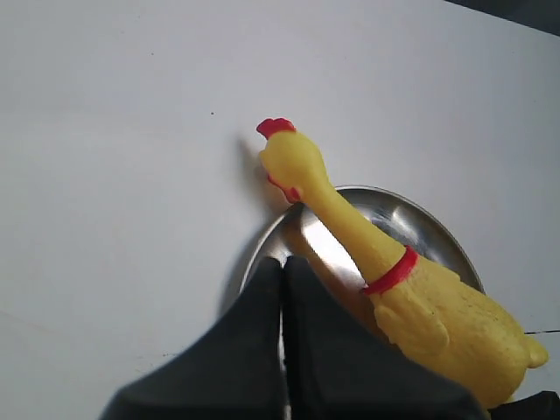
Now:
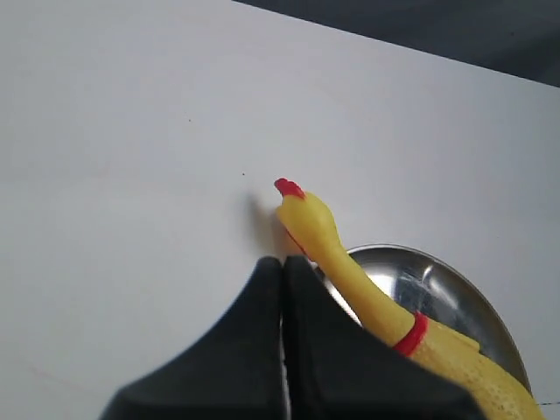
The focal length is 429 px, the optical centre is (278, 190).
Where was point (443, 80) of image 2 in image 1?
[422, 19]
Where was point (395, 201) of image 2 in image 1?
[369, 144]
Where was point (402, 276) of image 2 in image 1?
[374, 216]
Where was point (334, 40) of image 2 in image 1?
out of view
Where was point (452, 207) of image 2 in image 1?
[426, 150]
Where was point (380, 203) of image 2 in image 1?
[354, 145]
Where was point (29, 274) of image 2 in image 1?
out of view
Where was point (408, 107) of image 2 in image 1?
[385, 46]
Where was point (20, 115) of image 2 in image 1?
out of view
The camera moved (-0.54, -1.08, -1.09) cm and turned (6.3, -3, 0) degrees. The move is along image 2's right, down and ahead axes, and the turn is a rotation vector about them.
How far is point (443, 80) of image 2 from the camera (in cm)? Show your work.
In image 1: (422, 19)
Lens distortion: small
With the camera's turn undone = (422, 19) rotated by (-6.3, 3, 0) degrees = (442, 69)
Shift in y = 69 − 80 = -11 px
Pixels from centre = 69 − 190 = -121 px
Depth = (focal length × move down − pixels from centre × move ahead) ÷ shift = (429 × (-1.08) − (-121) × (-1.09)) ÷ (-11) = (-463.32 − 131.89) ÷ (-11) = -595.21 ÷ (-11) = 54.1 cm
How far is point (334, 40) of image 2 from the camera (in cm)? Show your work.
In image 1: out of view, so can't triangulate
Depth by eye ≈ 50.5 cm
